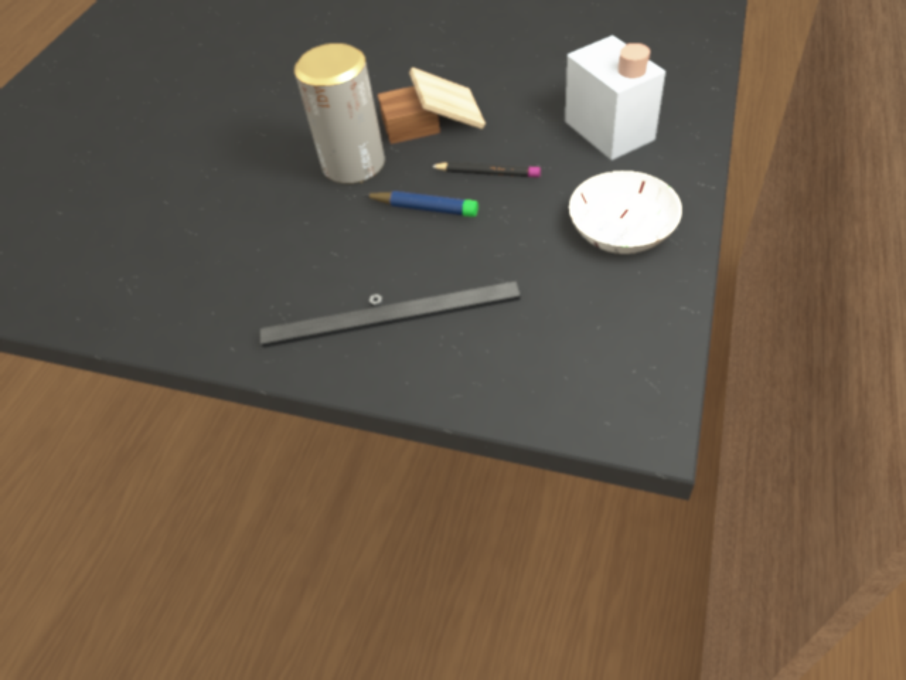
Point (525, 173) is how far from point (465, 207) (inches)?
3.1
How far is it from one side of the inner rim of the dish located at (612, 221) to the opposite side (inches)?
3.8
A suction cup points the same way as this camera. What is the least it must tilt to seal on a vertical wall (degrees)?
52
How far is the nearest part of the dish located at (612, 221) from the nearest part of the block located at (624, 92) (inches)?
1.8
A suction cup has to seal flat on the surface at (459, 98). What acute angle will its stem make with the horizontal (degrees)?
56
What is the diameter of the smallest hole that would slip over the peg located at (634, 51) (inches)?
1.1
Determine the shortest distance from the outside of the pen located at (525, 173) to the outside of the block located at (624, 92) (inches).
2.8
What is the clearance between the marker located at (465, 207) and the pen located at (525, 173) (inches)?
1.8
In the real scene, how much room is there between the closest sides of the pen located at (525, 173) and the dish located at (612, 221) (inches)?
2.2
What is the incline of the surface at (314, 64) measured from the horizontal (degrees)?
0
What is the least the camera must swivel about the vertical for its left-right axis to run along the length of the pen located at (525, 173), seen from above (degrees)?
11
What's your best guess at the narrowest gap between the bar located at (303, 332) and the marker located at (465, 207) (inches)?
3.7
